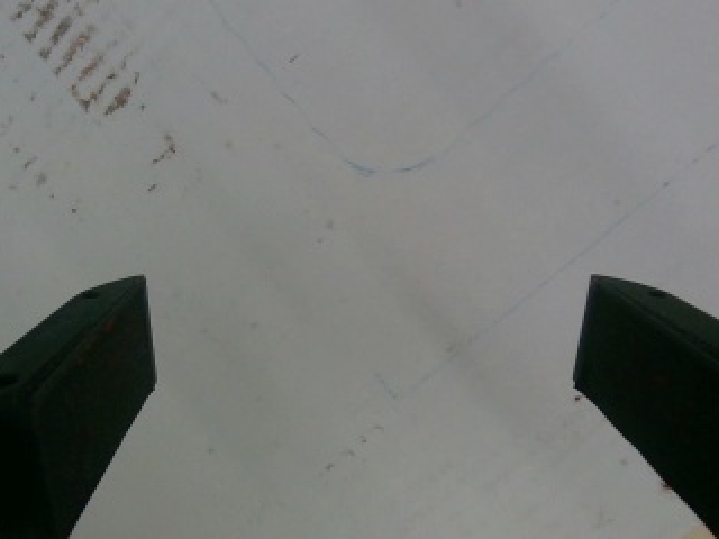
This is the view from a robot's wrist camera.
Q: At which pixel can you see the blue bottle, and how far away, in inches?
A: I can't tell, because I don't see any blue bottle.
